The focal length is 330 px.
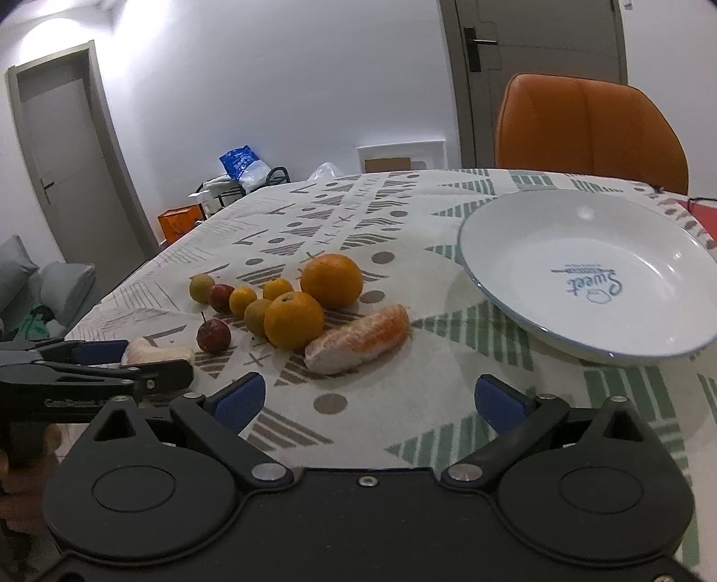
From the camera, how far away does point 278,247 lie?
32.8cm

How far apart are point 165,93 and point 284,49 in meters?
1.004

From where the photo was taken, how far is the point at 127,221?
7.030 feet

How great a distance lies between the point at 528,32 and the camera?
101.4 cm

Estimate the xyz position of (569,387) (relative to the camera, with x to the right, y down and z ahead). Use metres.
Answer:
(0.105, 0.048, 0.148)

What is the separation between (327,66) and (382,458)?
1781 millimetres

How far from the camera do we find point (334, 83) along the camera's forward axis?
1452mm

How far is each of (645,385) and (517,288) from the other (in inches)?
4.28

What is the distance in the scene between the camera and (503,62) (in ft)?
3.772

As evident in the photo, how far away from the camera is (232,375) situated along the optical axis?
202 millimetres

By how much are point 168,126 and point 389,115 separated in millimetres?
1591

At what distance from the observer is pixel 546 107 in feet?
1.747

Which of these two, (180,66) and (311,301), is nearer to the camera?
(311,301)

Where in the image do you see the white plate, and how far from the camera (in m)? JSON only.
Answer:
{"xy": [538, 251], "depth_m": 0.240}

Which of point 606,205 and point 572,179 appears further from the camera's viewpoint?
point 572,179

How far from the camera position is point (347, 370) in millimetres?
189

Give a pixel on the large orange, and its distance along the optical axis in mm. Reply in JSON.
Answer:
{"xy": [332, 280], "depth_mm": 220}

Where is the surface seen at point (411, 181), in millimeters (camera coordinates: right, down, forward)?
(59, -157, 437)

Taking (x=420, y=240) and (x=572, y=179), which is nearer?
(x=420, y=240)
